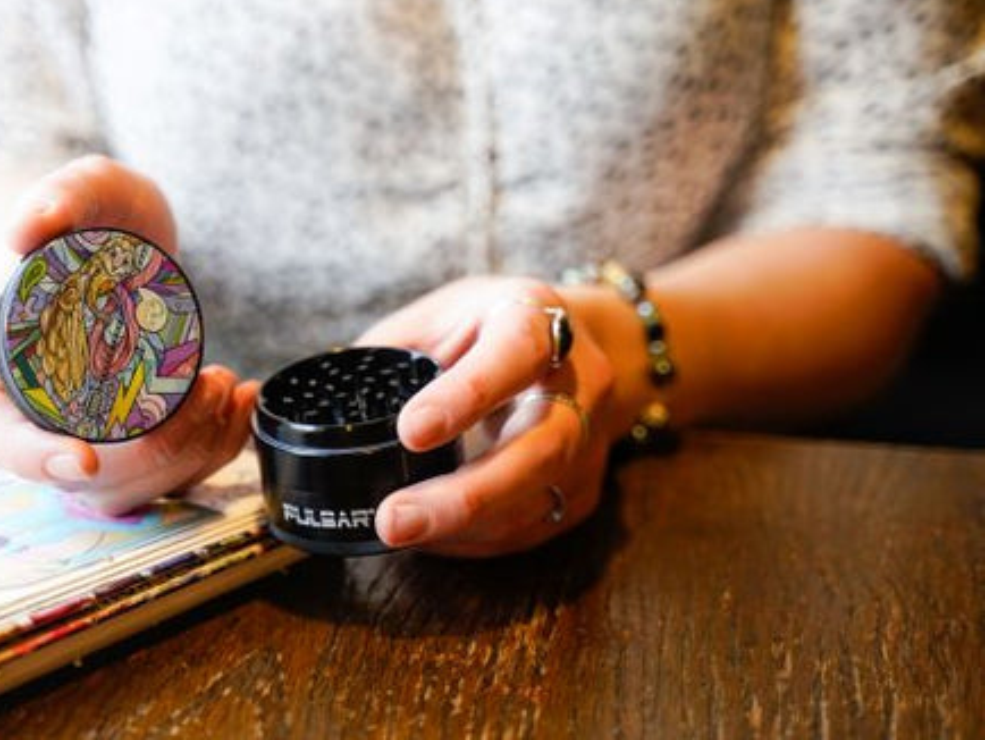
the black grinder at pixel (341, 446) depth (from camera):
563 millimetres
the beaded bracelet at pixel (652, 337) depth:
720 millimetres
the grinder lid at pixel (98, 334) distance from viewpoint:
582 millimetres
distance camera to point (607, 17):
778 millimetres
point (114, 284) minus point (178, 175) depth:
-243 millimetres
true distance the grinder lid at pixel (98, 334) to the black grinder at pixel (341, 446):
77 millimetres
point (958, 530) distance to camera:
636 millimetres
